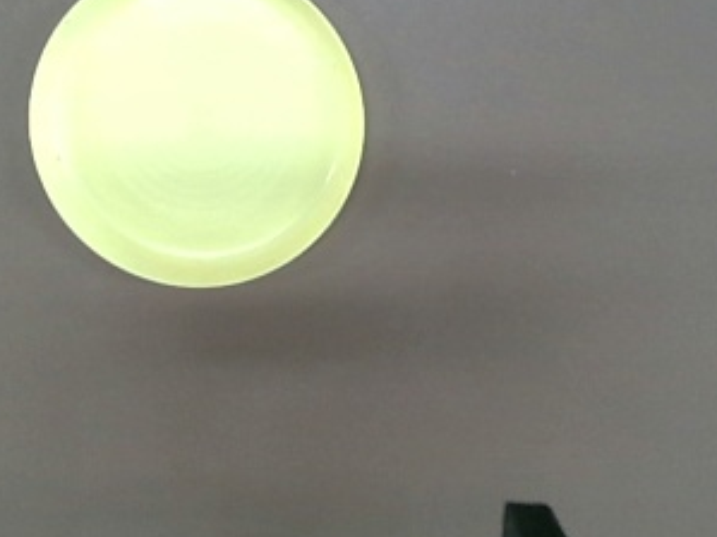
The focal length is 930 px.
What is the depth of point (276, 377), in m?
0.56
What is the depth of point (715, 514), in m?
0.57
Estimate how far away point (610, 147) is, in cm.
53.4
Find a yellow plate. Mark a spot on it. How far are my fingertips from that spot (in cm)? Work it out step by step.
Where the fingertips would meet: at (237, 521), depth ≈ 16.4 cm
Yellow plate: at (200, 125), depth ≈ 52.9 cm
Forward = object depth − fingertip depth = 52.9 − 16.4 = 36.5 cm
Right of the fingertips ≈ -4.5 cm
Down from the fingertips ≈ -9.3 cm
Distance = √(forward² + right² + down²) = √(36.5² + (-4.5)² + (-9.3)²) = 37.9 cm
